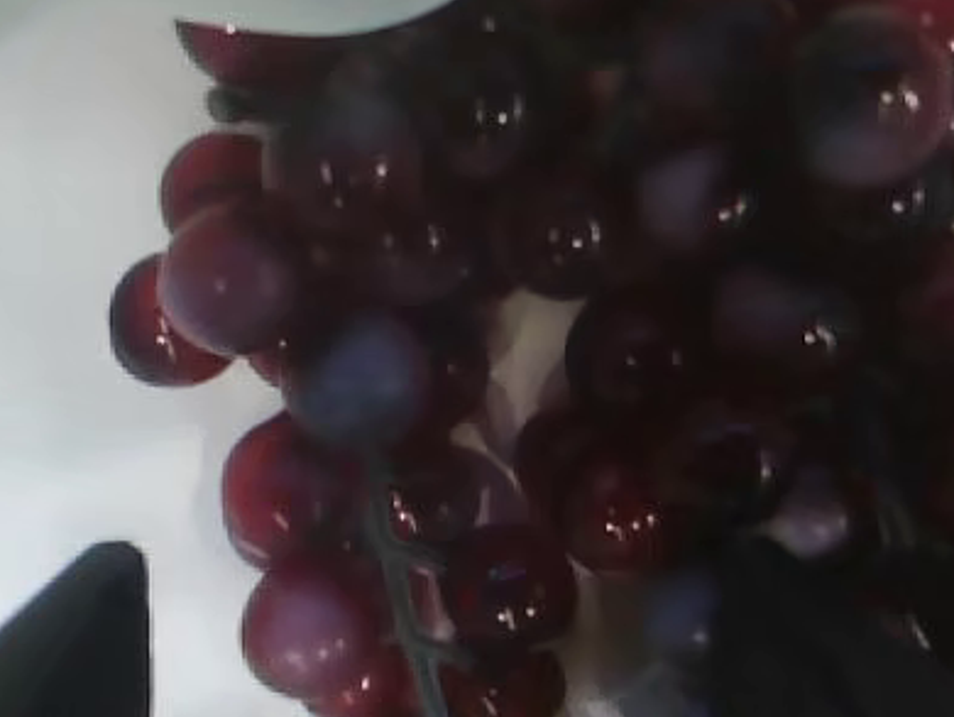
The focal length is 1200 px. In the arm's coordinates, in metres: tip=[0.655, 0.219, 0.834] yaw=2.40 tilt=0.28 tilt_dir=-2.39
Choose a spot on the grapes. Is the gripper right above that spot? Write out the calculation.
Grapes: pixel (605, 248)
Going straight down, the gripper lands at: (421, 528)
Offset right in the image ≈ 0.021 m
Offset up in the image ≈ 0.037 m
Image right, in the arm's axes = (cos(yaw), sin(yaw)) = (cos(2.40), sin(2.40)) = (-0.737, 0.675)
Image up, in the arm's axes = (-sin(yaw), cos(yaw)) = (-0.675, -0.737)
Move = offset right × image right + offset up × image up = 0.021 × (-0.737, 0.675) + 0.037 × (-0.675, -0.737) = (-0.040, -0.013) m
Target = tip + move = (0.655, 0.219) + (-0.040, -0.013) = (0.615, 0.206) m
Length of the move = √((-0.040)² + (-0.013)²) = 0.042 m
Lined up (within 0.02 m)? 0.042 ≥ 0.02, so no
